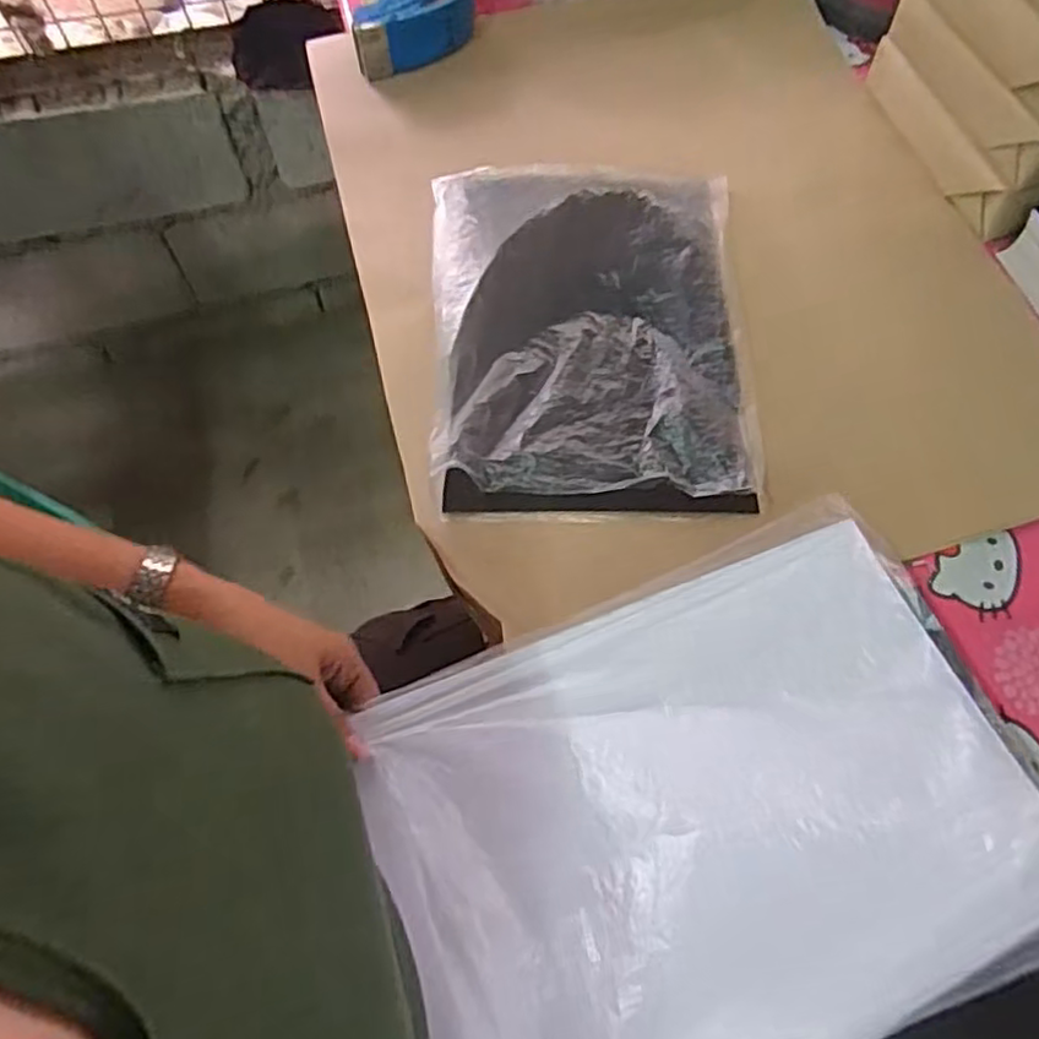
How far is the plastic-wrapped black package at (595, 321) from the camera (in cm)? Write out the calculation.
Edges: (595, 175), (595, 513)
Real size: about 29.8 cm
Size in the image = 513 - 175 = 338 px
Focal length: about 770 px
Depth = focal length * real size / size in the image = 770 * 29.8 / 338 = 67.9 cm
